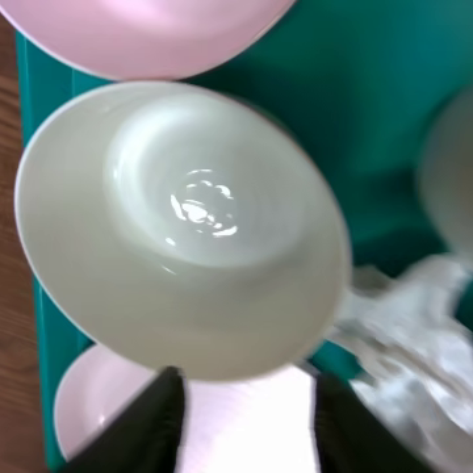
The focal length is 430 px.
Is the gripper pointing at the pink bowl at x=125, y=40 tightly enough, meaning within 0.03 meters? No.
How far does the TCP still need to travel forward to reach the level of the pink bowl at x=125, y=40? Roughly 9.9 centimeters.
